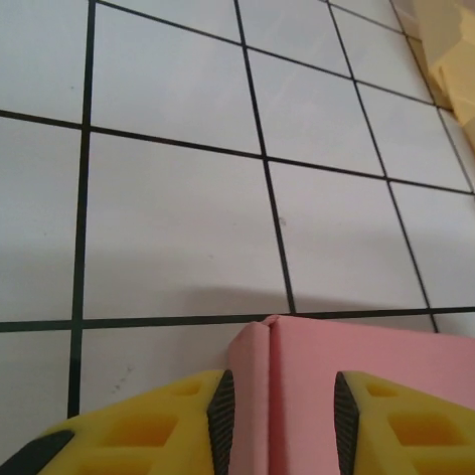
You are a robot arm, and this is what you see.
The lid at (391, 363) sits 8.5 cm from the gripper's fingertips.
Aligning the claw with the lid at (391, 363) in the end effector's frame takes 4.5 cm to the right and 4.5 cm down.
